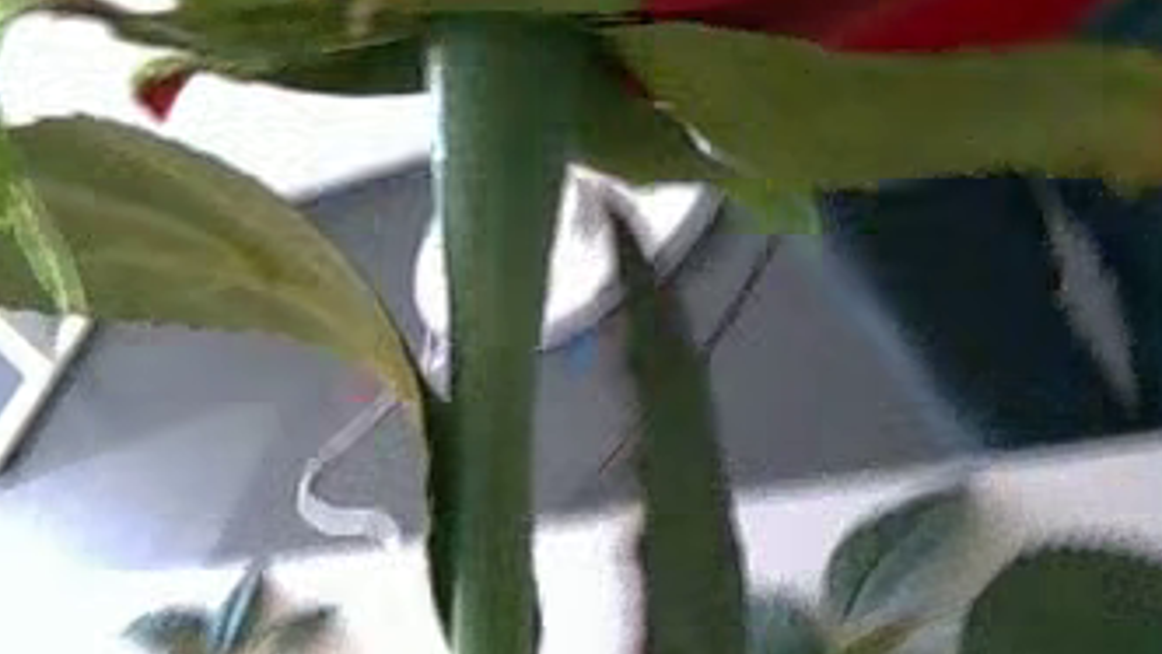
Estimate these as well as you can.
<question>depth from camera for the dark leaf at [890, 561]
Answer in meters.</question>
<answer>around 0.483 m</answer>
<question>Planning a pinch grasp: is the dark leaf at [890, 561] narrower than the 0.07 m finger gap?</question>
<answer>yes</answer>
